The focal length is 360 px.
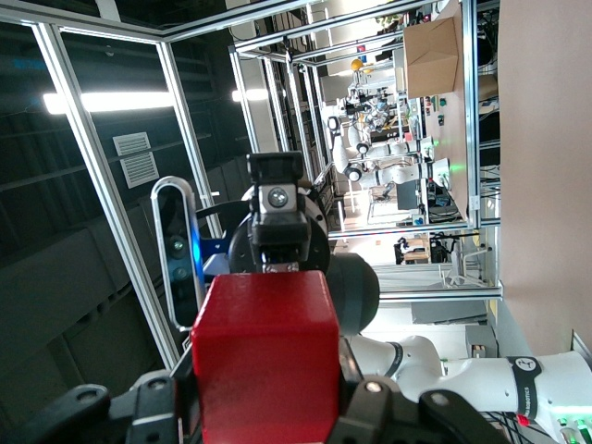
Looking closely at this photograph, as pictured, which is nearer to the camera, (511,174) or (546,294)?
(546,294)

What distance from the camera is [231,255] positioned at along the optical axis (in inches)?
10.79

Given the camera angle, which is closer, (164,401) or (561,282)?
(164,401)

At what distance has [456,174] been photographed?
2.233 meters

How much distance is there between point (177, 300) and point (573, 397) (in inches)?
31.85

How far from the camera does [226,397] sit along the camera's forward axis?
0.402 ft

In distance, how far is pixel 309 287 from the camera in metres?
0.147

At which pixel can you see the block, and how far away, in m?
(264,357), 0.120 m

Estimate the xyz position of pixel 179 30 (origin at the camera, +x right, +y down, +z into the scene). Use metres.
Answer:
(-0.474, -0.770, 1.420)

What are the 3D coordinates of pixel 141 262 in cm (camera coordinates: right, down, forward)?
(-49.4, 12.3, 112.6)

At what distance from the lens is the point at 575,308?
0.783m

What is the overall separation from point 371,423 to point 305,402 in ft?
0.119

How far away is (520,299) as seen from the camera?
1175 millimetres

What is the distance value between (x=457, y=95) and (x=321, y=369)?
2.060 m

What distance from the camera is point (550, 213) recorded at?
863mm

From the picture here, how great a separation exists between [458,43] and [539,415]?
64.84 inches

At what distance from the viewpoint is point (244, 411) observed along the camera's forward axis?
12.4 cm

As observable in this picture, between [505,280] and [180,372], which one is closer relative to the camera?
[180,372]
